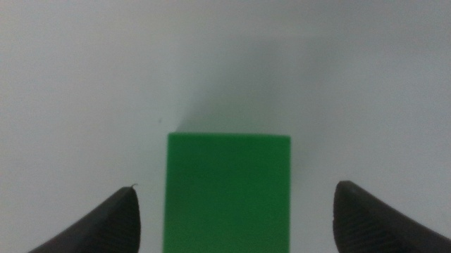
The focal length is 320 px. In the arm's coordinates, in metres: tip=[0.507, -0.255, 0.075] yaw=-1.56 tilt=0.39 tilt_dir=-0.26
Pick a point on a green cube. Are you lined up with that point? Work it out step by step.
Green cube: pixel (228, 190)
Going straight down, the gripper lands at: (234, 197)
Gap right in the image ~ -0.002 m
Gap up in the image ~ 0.003 m
Image right, in the arm's axes = (cos(yaw), sin(yaw)) = (cos(-1.56), sin(-1.56)) = (0.011, -1.000)
Image up, in the arm's axes = (-sin(yaw), cos(yaw)) = (1.000, 0.011)
Move = gap right * image right + gap up * image up = -0.002 * (0.011, -1.000) + 0.003 * (1.000, 0.011) = (0.003, 0.002) m
Target = tip + move = (0.507, -0.255) + (0.003, 0.002) = (0.510, -0.253) m
Length of the move = sqrt(0.003**2 + 0.002**2) = 0.004 m
Lined up (within 0.02 m)? 0.004 < 0.02, so yes
